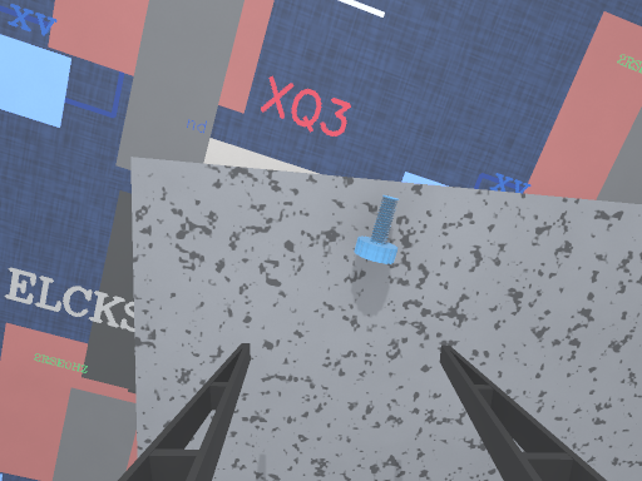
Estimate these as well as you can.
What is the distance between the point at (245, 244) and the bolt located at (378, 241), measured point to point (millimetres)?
64 millimetres
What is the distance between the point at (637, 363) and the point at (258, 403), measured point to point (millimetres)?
209 millimetres
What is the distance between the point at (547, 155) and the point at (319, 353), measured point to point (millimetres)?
149 millimetres
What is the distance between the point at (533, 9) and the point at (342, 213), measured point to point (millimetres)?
121 millimetres
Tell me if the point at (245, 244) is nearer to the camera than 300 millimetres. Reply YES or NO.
YES
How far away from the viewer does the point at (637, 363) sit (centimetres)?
20.0 centimetres
